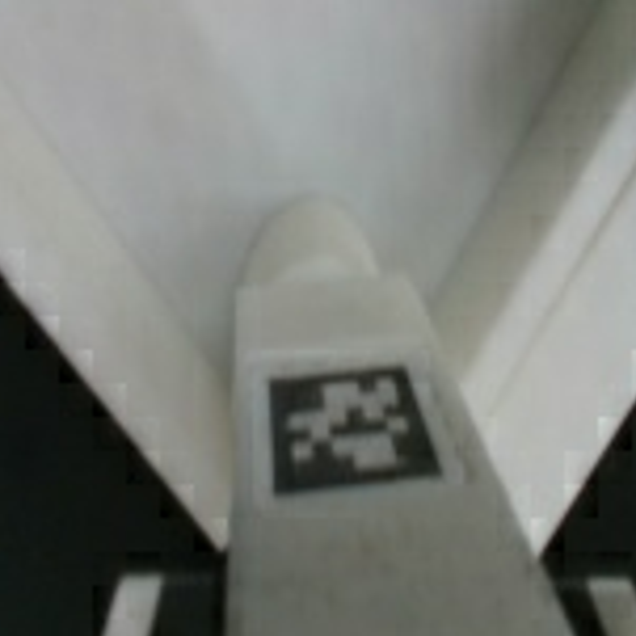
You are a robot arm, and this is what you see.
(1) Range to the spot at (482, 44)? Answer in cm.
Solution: 14.2 centimetres
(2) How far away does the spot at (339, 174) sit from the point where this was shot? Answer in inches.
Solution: 5.7 inches
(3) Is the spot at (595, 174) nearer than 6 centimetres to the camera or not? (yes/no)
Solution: no
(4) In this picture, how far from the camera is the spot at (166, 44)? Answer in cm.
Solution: 13.7 centimetres
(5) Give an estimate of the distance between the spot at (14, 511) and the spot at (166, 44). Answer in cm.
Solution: 7.2 centimetres
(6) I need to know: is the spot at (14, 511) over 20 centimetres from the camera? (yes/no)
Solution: no
